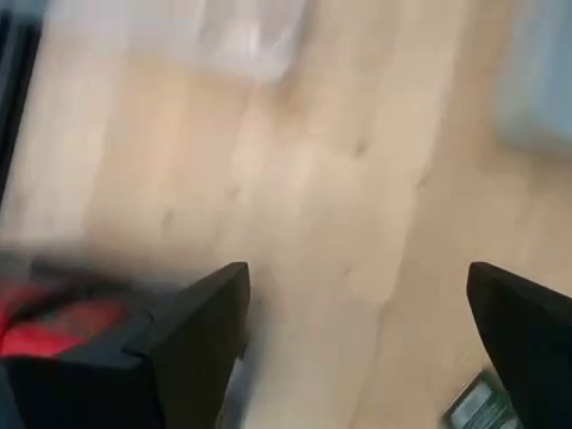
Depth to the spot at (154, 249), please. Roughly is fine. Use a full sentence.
The spot at (154, 249) appears at a camera distance of 293 millimeters.
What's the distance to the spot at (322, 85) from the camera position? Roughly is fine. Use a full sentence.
The spot at (322, 85) appears at a camera distance of 282 millimeters.
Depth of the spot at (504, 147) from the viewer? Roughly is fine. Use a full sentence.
The distance from the camera to the spot at (504, 147) comes out to 272 millimeters.
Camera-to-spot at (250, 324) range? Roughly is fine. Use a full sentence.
From where the picture was taken, the spot at (250, 324) is about 288 millimeters away.
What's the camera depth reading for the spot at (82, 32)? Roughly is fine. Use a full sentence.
Along the camera's viewing axis, the spot at (82, 32) is 293 millimeters out.
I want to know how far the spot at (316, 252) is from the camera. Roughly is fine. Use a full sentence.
The distance between the lens and the spot at (316, 252) is 284 millimeters.
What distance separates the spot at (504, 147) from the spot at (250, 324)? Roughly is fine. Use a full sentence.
A string stretched from the spot at (504, 147) to the spot at (250, 324) would measure 230 millimeters.
